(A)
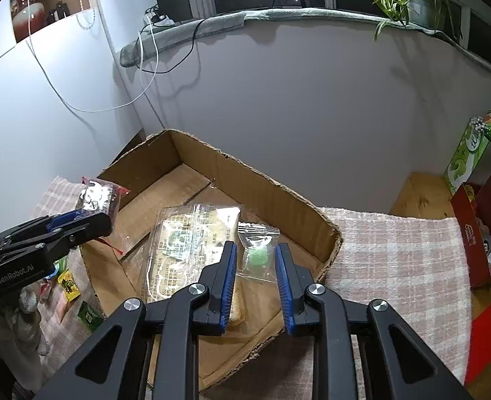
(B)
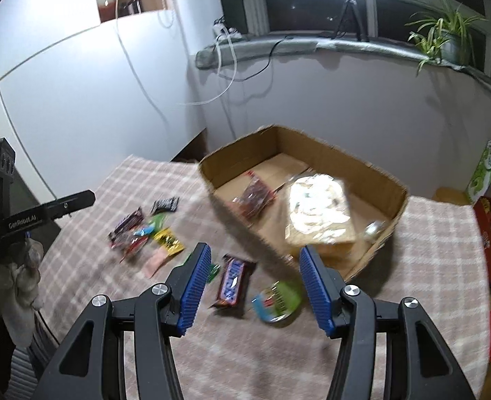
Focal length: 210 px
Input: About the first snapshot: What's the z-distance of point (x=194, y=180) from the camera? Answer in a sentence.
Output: The camera is 0.269 m from point (x=194, y=180).
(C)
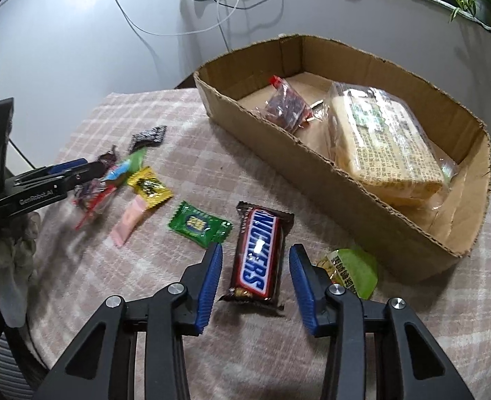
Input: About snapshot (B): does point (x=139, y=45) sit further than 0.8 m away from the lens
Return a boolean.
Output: false
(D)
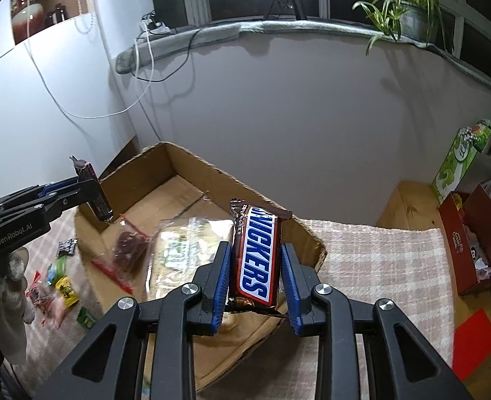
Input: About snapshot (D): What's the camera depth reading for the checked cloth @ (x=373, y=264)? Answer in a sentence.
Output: It's roughly 0.190 m from the lens.
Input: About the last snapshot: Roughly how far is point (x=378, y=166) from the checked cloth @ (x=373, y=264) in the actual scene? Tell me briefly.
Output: Looks like 0.484 m.
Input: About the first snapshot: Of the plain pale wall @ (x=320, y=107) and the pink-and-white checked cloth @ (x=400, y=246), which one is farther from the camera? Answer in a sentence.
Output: The plain pale wall is the farther one.
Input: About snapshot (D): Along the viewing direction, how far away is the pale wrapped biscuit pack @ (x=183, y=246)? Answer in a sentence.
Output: It's roughly 0.190 m from the lens.
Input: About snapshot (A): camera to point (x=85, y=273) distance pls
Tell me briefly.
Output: Somewhere near 0.209 m.
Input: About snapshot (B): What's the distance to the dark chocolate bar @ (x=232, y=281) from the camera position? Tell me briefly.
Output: 0.218 m.
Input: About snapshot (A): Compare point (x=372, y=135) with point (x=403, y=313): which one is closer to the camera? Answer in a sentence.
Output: Point (x=403, y=313) is in front.
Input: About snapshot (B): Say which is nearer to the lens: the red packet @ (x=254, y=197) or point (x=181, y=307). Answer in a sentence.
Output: Pretty sure it's point (x=181, y=307).
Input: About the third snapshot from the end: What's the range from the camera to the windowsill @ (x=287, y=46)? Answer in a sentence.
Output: I'd estimate 0.482 m.
